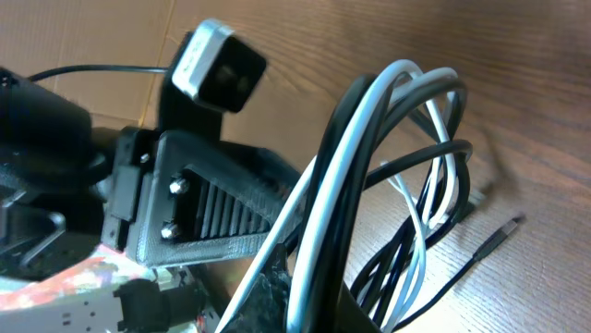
the point at (584, 197) z-depth - 8.8 inches.
nearest to cam (the point at (563, 286)|the point at (260, 117)) - The point at (563, 286).
measured distance the point at (189, 54) to the point at (573, 229) - 11.7 inches.
distance from camera to the point at (573, 229) - 8.9 inches.
